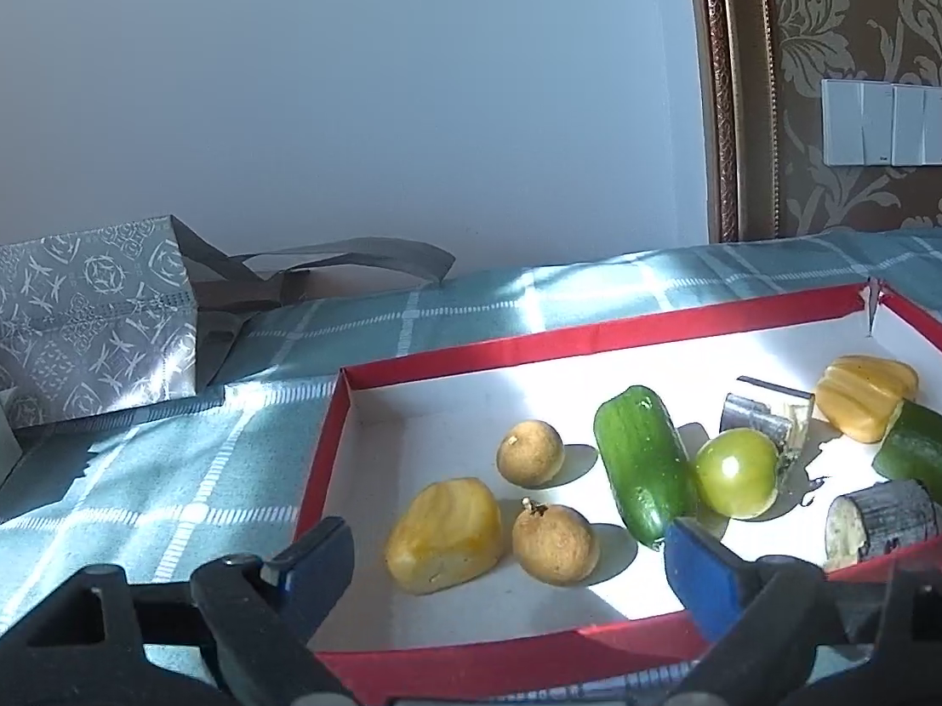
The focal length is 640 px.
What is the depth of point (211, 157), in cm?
59.9
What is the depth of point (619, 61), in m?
0.585
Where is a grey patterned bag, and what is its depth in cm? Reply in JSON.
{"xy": [111, 319], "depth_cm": 36.4}
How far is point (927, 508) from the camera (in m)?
0.176
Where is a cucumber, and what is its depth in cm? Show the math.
Pixel: (641, 449)
Endpoints: (609, 480), (685, 452)
Size in the image = sqrt((685 - 609)^2 + (480 - 452)^2) = 81 px
Real size: about 3.1 cm
Distance = focal length * real size / size in the image = 640 * 3.1 / 81 = 24.5 cm
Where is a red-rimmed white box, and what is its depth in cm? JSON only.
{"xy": [409, 422], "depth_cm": 31.6}
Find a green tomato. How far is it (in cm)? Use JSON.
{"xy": [735, 469], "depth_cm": 21.4}
